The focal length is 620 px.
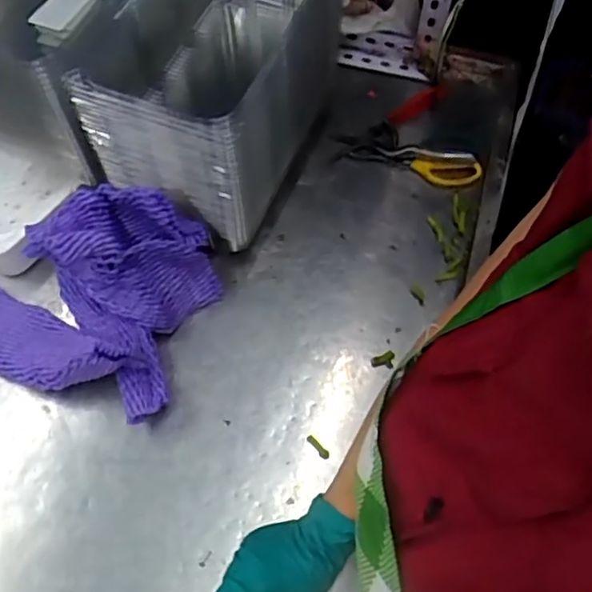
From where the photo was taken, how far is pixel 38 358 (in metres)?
0.61

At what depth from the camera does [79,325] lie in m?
0.64

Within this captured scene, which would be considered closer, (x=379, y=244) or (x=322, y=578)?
(x=322, y=578)

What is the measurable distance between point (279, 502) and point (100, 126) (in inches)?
14.91

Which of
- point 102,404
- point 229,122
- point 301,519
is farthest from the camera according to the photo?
point 102,404

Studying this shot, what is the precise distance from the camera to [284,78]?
564 millimetres

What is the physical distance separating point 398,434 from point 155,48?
1.543 feet

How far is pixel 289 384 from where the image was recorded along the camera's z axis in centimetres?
63.8

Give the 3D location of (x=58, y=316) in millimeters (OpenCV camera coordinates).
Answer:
(-258, 22, 673)

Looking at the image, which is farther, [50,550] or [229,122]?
[50,550]

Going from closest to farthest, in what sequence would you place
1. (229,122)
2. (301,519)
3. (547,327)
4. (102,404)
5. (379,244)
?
(547,327)
(229,122)
(301,519)
(102,404)
(379,244)

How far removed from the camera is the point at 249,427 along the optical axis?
61.6 cm

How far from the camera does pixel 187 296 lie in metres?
0.67

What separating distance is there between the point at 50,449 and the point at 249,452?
0.19 metres

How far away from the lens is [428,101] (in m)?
0.81

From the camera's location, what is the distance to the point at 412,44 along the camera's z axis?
844 millimetres

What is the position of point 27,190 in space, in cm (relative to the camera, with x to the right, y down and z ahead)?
(-31.8, -12.6, 73.4)

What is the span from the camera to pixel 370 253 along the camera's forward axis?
71.3 centimetres

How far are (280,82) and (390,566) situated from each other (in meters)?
0.42

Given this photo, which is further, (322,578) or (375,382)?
(375,382)

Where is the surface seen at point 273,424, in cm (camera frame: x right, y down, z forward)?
(-2.3, 12.8, 61.8)

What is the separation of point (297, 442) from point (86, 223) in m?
0.30
